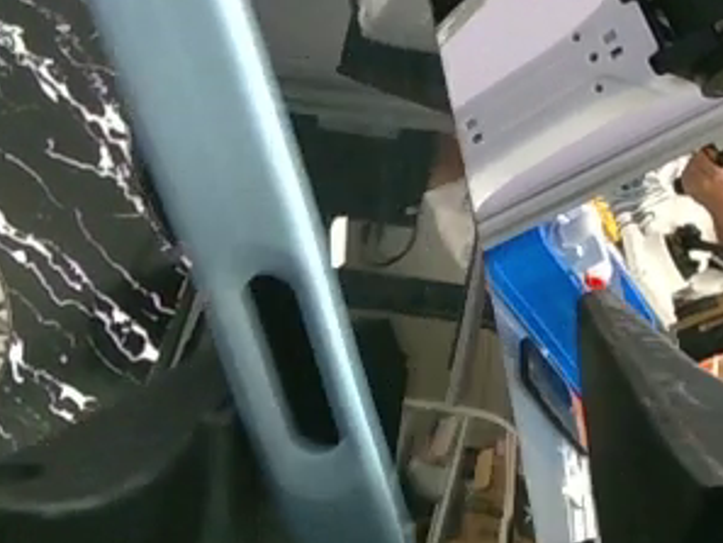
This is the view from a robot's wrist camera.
What distance is the spot at (376, 86) from the camera at in cm?

About 10.9 centimeters

What distance is the spot at (471, 161) from the camera at in cm?

About 59.9 centimeters

What distance is the spot at (249, 110) from the camera at in cm?

About 8.0 centimeters

What distance is the spot at (597, 385) from the camera at in cm?

About 13.4 centimeters

What distance is the spot at (500, 259) from the camera at in cm?

About 105.7 centimeters

